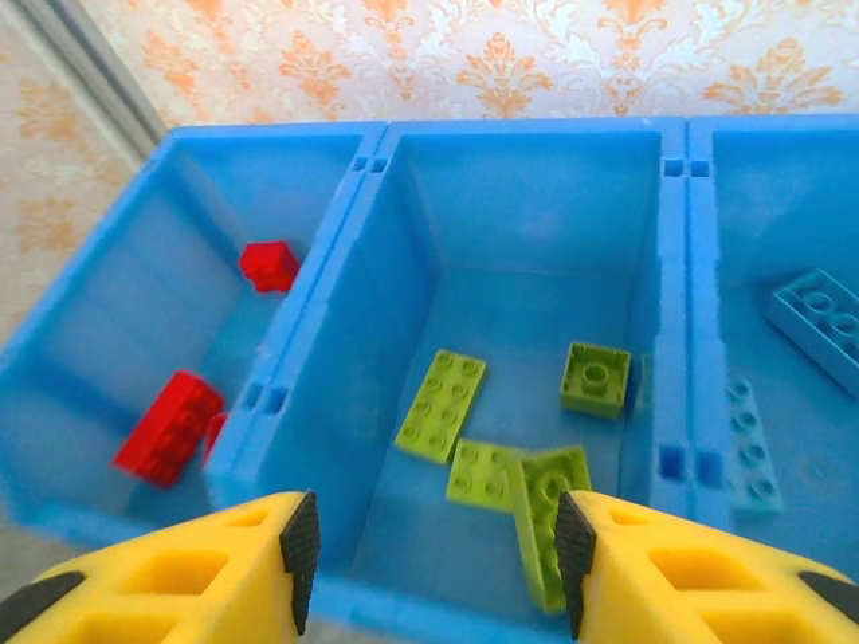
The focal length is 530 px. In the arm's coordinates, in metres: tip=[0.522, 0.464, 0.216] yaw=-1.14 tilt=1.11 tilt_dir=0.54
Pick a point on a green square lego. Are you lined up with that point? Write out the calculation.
Green square lego: at (595, 381)
Going straight down, the gripper lands at: (512, 615)
Gap right in the picture ≈ 0.052 m
Gap up in the picture ≈ 0.114 m
Picture right, in the arm's axes = (cos(yaw), sin(yaw)) = (cos(-1.14), sin(-1.14)) = (0.418, -0.909)
Picture up, in the arm's axes = (-sin(yaw), cos(yaw)) = (0.909, 0.418)
Move = gap right × picture right + gap up × picture up = 0.052 × (0.418, -0.909) + 0.114 × (0.909, 0.418) = (0.125, 0.000) m
Target = tip + move = (0.522, 0.464) + (0.125, 0.000) = (0.647, 0.464) m
Distance to move = √(0.125² + 0.000²) = 0.125 m
Lined up (within 0.02 m)? 0.125 ≥ 0.02, so no
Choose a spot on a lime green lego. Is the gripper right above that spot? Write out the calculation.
Lime green lego: at (436, 416)
Going straight down, the gripper lands at: (512, 615)
Gap right in the picture ≈ -0.036 m
Gap up in the picture ≈ 0.104 m
Picture right, in the arm's axes = (cos(yaw), sin(yaw)) = (cos(-1.14), sin(-1.14)) = (0.418, -0.909)
Picture up, in the arm's axes = (-sin(yaw), cos(yaw)) = (0.909, 0.418)
Move = gap right × picture right + gap up × picture up = -0.036 × (0.418, -0.909) + 0.104 × (0.909, 0.418) = (0.079, 0.076) m
Target = tip + move = (0.522, 0.464) + (0.079, 0.076) = (0.601, 0.540) m
Distance to move = √(0.079² + 0.076²) = 0.110 m
Lined up (within 0.02 m)? 0.110 ≥ 0.02, so no
